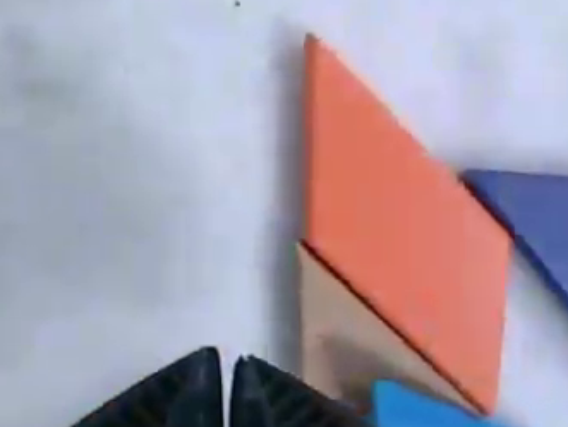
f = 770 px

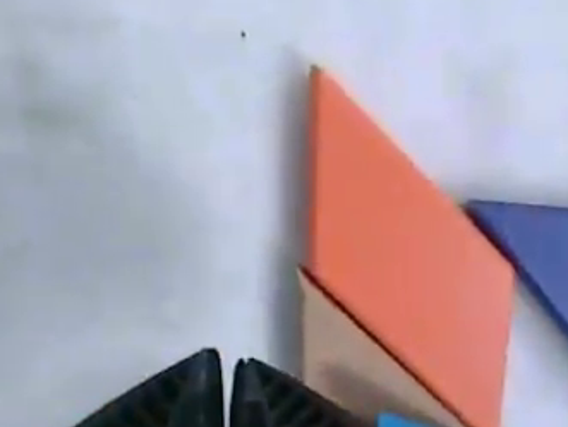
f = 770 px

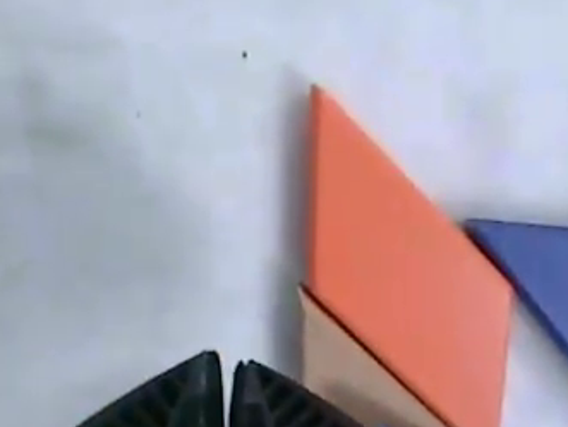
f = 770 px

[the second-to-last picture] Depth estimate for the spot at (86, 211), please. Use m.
0.136
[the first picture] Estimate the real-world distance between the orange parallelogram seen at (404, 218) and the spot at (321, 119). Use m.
0.022
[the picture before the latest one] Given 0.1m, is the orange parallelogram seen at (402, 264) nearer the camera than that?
No.
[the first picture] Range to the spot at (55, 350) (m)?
0.146
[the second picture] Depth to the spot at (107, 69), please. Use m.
0.130
